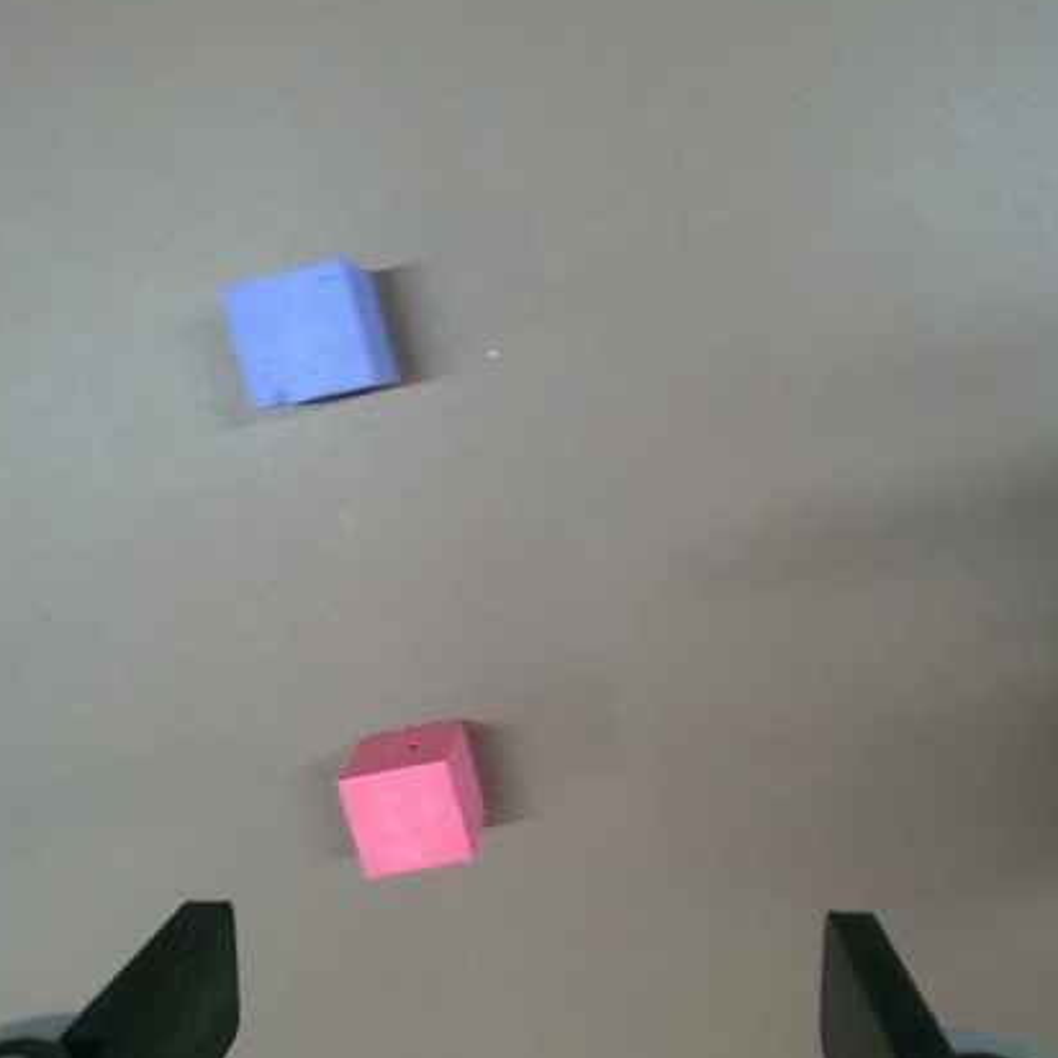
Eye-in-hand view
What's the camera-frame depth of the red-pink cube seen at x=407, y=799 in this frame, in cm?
Its depth is about 52.5 cm.

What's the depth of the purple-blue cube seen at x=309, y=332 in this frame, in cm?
Its depth is about 46.9 cm.

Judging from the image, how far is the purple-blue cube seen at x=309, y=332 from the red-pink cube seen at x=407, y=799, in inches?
Around 9.5 in.

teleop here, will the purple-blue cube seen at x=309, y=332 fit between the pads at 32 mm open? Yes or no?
No

